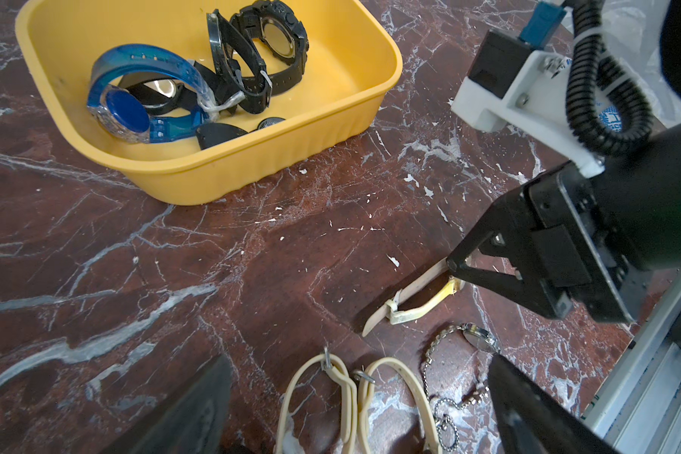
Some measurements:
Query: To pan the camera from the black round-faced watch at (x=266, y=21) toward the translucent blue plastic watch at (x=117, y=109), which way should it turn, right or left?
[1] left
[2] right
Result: [1] left
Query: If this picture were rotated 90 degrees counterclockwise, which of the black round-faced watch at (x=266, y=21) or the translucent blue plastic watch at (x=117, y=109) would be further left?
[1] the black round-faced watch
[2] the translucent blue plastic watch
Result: [1] the black round-faced watch
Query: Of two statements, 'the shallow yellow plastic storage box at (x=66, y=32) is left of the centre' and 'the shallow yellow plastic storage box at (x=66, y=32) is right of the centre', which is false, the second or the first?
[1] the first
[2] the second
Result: [2] the second
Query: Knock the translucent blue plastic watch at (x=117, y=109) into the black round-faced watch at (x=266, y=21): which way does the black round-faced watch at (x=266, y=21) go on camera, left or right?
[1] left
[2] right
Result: [2] right
